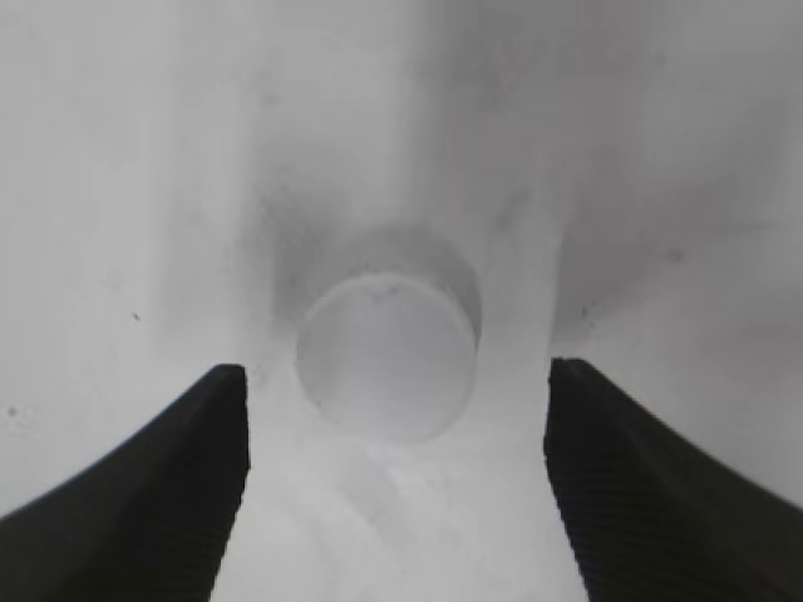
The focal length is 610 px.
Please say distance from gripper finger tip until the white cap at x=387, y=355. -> 0.8 in.
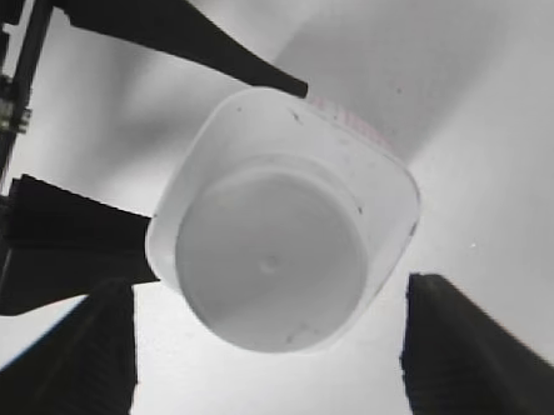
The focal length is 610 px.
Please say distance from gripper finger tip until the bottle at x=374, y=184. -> 1.7 in.
